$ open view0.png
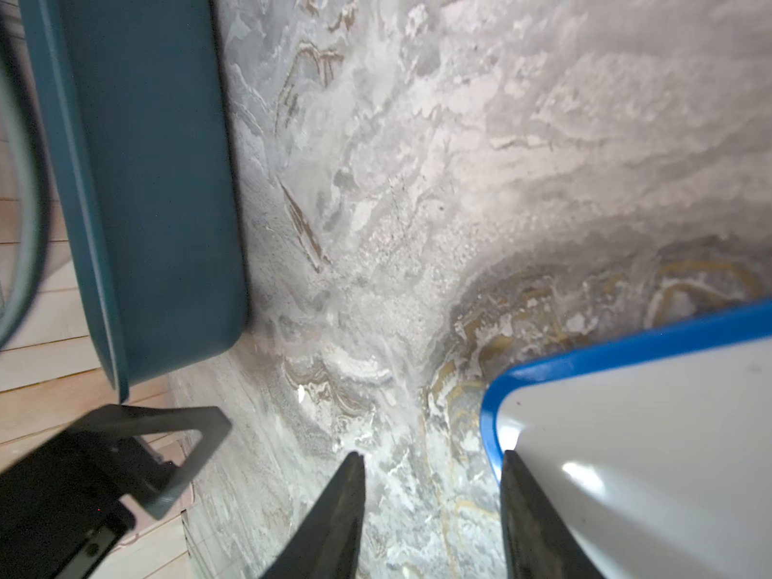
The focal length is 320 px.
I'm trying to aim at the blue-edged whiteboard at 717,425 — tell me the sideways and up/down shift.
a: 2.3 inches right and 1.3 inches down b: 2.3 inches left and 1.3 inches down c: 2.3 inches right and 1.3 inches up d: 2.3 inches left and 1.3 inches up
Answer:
c
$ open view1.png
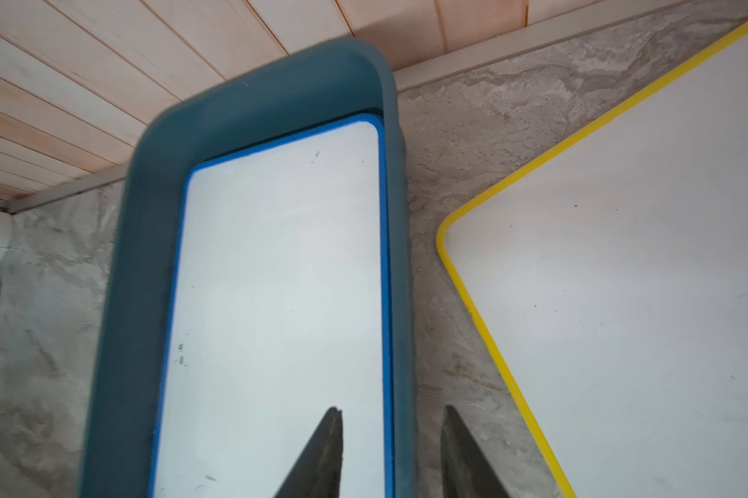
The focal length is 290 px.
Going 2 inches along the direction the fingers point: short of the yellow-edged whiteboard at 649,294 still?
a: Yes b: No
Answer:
a
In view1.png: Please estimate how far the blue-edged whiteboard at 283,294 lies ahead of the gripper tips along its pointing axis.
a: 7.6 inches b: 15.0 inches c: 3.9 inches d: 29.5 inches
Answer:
c
